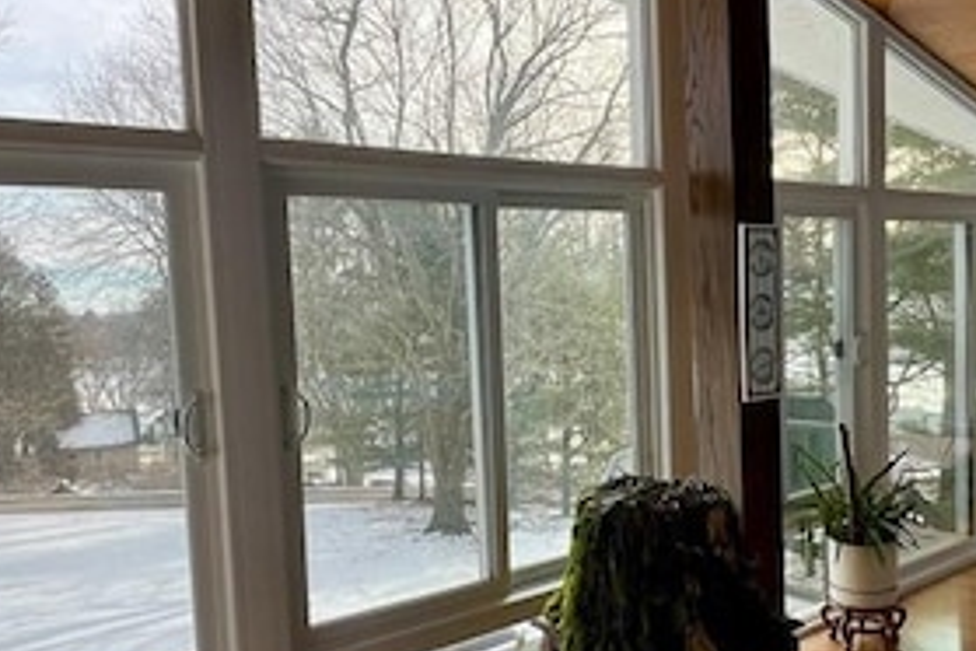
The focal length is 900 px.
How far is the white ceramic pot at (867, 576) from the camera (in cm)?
376.2
